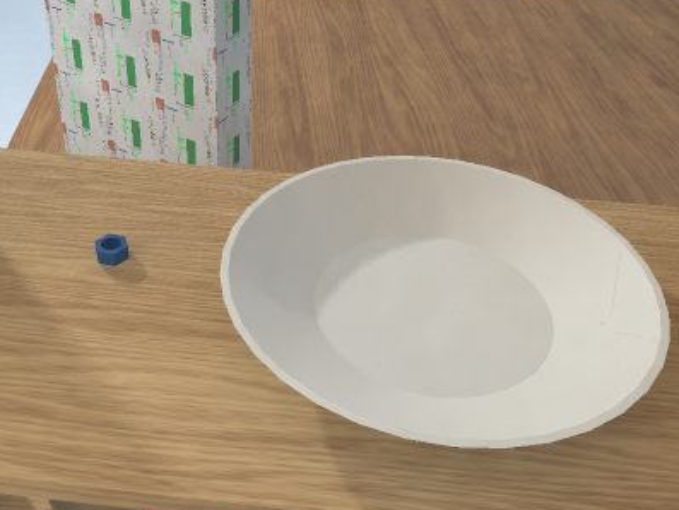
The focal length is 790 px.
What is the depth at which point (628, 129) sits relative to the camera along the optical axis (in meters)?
0.98

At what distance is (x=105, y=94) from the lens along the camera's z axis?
69.1 cm

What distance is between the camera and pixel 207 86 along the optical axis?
62.8 cm

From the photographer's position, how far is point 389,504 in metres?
0.25

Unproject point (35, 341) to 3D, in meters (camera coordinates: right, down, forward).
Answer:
(-0.113, 0.032, 0.292)

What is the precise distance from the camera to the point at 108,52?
0.66m

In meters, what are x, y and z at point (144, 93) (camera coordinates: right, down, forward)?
(-0.168, -0.140, 0.667)

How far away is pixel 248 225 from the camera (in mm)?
321

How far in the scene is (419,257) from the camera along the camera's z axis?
34.2 cm

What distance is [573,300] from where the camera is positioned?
32.0 centimetres

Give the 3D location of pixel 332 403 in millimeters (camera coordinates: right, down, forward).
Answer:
(-2, 45, 250)

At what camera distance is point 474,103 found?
101.3cm
